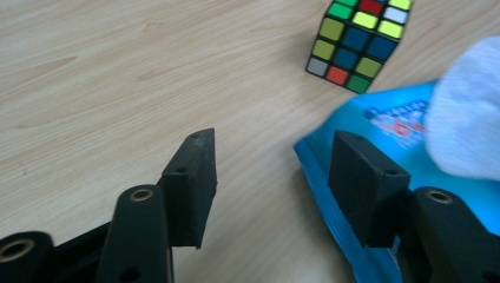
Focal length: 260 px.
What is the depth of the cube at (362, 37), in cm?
18.3
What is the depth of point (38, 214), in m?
0.156
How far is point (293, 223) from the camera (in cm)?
16.3
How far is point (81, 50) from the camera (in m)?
0.228
